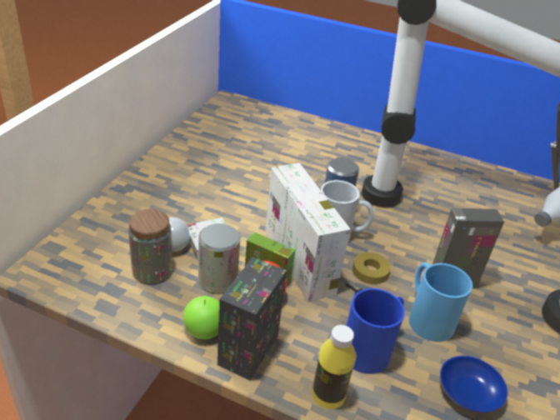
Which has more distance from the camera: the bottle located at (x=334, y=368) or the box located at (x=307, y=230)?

The box

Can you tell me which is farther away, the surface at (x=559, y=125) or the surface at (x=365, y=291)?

The surface at (x=559, y=125)

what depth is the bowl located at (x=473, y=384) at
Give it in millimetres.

Roughly 953mm

